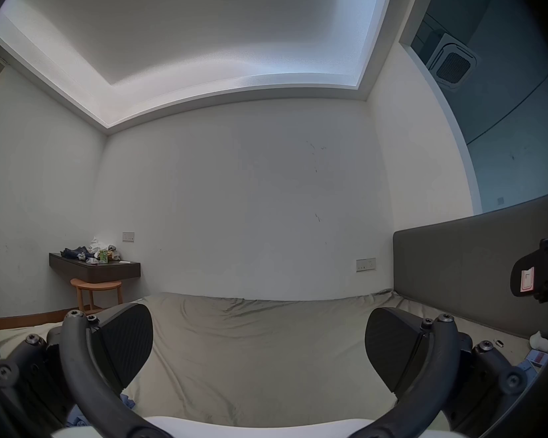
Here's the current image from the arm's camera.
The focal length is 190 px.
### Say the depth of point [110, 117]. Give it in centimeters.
165.6

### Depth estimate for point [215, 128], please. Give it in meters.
1.631

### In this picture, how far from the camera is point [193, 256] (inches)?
57.9

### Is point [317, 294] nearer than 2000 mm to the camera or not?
yes

